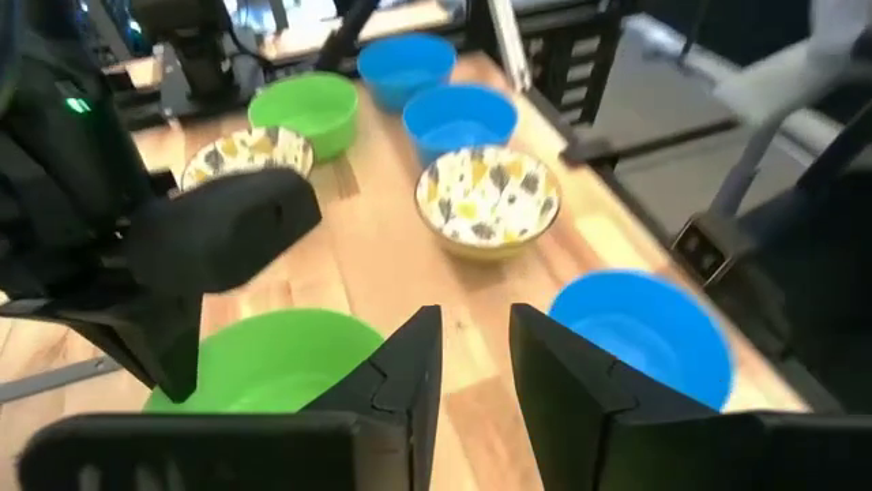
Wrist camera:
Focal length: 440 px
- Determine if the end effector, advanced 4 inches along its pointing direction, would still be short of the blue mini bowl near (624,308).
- Yep
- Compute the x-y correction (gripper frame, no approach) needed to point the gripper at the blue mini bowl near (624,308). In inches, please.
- Right by 5.4 inches, down by 4.3 inches
